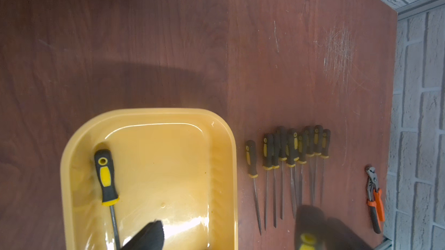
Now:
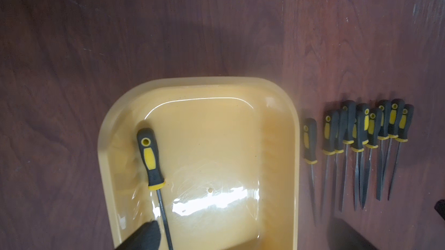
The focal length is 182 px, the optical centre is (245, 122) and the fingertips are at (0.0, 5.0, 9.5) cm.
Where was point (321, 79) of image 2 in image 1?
[259, 109]
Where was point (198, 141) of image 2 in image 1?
[153, 160]
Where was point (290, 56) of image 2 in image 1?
[233, 91]
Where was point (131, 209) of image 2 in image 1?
[84, 226]
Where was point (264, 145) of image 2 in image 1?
[212, 163]
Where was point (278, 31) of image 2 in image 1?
[223, 73]
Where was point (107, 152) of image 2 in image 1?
[68, 171]
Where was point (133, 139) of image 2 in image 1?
[90, 159]
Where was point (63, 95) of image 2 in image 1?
[22, 120]
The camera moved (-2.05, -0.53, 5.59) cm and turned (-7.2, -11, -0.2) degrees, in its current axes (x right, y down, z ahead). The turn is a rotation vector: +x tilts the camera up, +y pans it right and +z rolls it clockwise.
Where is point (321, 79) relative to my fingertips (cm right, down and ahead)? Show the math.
In image 1: (259, 109)
Lens distortion: small
Without the rotation = (259, 109) rotated by (7.2, 11, 0.2) degrees = (296, 85)
Disparity in x = 296 - 321 = -25 px
Pixels from centre = 296 - 245 = 51 px
Depth = (focal length * move right - pixels from centre * move ahead) / disparity = (182 * (-2.05) - 51 * 5.59) / (-25) = (-373.1 - 285.09) / (-25) = -658.19 / (-25) = 26.3 cm
Right of the camera ~ 11.0 cm
Down from the camera ~ -5.8 cm
From the fingertips = (right, down, depth) - fingertips = (11.0, -5.8, 26.3) - (0.0, 5.0, 9.5) = (11.0, -10.8, 16.8) cm
Between the fingers? no
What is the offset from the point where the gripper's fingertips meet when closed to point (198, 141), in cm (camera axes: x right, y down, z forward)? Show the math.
In image 1: (153, 160)
Lens distortion: small
Without the rotation = (153, 160) rotated by (7.2, 11, 0.2) degrees = (195, 134)
Disparity in y = 134 - 141 = -7 px, too small to triangulate
Depth by eye ~ 21.0 cm
Right of the camera ~ -5.4 cm
Down from the camera ~ 2.0 cm
From the fingertips = (right, down, depth) - fingertips = (-5.4, 2.0, 21.0) - (0.0, 5.0, 9.5) = (-5.4, -3.0, 11.5) cm
Between the fingers? no
